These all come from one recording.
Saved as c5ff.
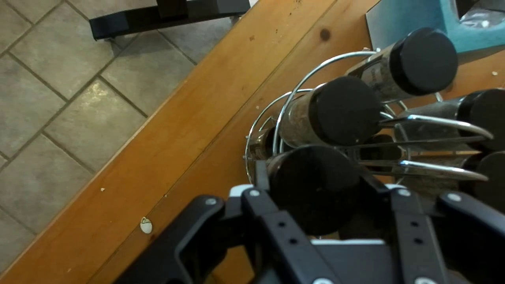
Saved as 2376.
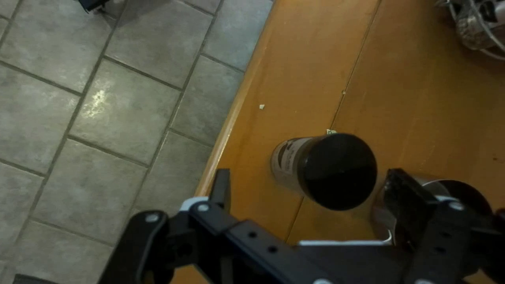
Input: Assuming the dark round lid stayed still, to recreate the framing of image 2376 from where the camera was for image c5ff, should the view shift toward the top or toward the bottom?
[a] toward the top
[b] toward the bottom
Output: [a] toward the top
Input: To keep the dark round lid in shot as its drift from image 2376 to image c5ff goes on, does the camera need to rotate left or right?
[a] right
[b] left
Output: [a] right
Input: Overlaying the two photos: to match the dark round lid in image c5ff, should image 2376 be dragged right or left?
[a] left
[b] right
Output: [b] right
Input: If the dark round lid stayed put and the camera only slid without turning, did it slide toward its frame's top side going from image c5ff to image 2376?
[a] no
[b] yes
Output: [b] yes
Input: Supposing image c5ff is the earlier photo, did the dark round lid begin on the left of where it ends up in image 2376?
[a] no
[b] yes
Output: [a] no
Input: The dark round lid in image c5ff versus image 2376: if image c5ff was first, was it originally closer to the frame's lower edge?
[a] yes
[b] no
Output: [b] no
